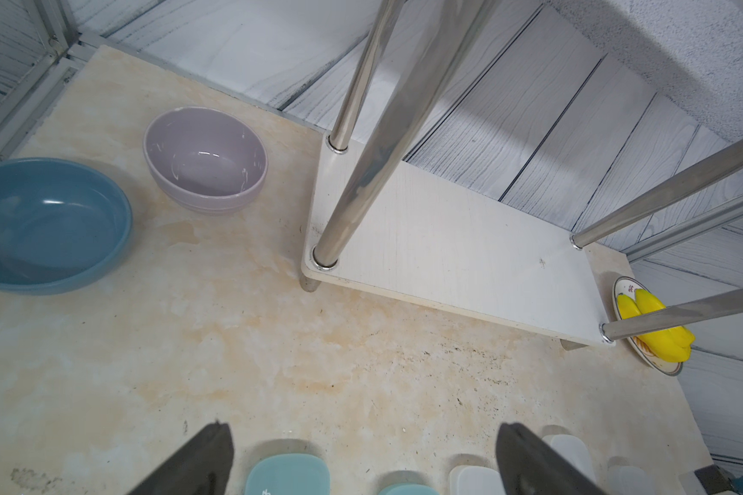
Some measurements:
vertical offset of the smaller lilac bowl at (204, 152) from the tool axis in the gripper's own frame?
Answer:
5.0cm up
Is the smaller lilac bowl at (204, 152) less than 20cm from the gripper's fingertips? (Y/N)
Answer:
N
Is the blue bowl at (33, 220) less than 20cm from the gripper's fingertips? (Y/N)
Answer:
N
